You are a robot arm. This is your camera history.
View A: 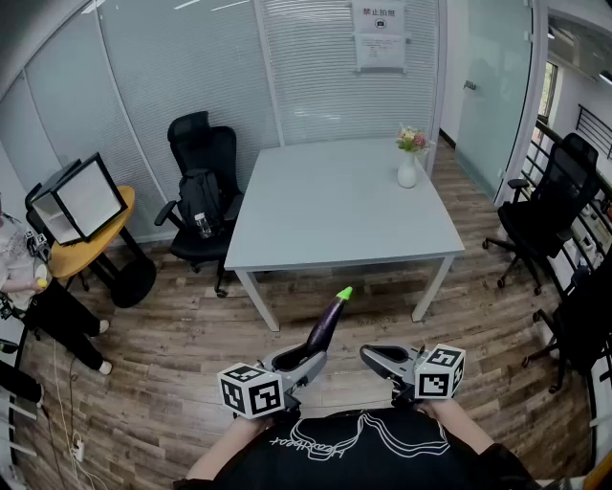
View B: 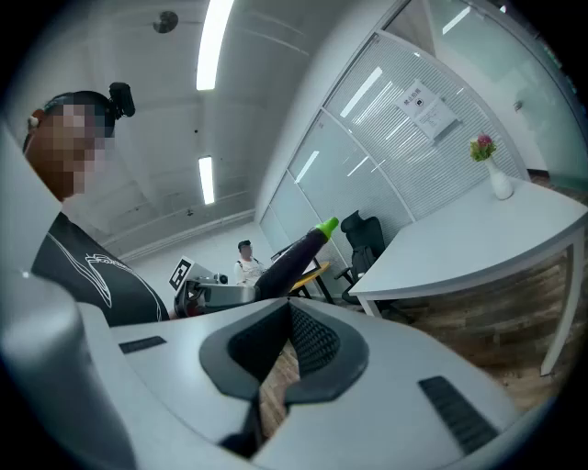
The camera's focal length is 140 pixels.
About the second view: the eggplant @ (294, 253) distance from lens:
17cm
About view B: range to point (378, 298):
58cm
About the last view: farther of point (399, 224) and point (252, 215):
Point (252, 215)
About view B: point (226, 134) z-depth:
238cm
